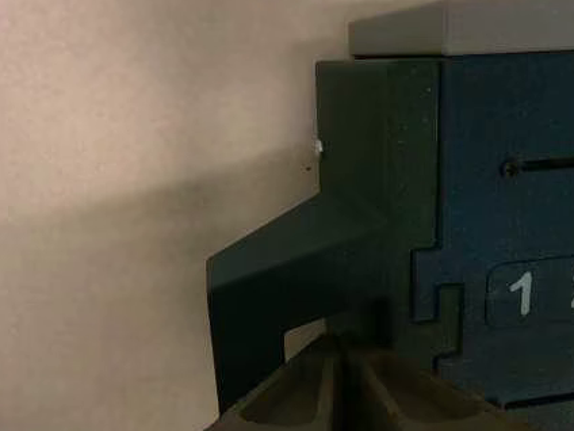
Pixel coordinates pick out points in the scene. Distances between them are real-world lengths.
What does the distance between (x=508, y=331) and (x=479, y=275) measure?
1.7 cm

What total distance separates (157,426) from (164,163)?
98 mm

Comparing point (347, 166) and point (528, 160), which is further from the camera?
point (347, 166)

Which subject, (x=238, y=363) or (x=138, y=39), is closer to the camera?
(x=238, y=363)

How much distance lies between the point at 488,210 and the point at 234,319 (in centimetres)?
5.9

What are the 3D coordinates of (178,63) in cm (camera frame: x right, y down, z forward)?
(-3.3, -4.6, 18.3)

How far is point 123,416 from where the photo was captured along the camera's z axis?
0.212 metres

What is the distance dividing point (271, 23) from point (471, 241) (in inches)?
3.79

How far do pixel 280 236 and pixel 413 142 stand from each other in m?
0.037

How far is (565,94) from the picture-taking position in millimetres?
120

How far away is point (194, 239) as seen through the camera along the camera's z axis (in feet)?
0.648

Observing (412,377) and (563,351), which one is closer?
(412,377)

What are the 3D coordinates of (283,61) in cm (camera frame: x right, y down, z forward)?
(-0.1, -4.8, 18.6)

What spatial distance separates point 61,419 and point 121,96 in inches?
4.63

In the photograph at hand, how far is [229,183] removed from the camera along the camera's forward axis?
0.194 metres

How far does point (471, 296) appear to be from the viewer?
0.129m

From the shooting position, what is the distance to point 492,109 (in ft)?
0.390

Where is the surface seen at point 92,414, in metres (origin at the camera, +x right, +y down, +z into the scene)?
(-0.071, 0.072, 0.211)

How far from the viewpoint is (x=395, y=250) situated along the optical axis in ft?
0.408

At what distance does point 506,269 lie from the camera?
0.128 m

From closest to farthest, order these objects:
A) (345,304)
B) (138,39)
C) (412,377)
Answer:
(412,377) → (345,304) → (138,39)

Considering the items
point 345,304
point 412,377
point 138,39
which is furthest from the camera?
point 138,39

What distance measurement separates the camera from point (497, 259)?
0.419 feet
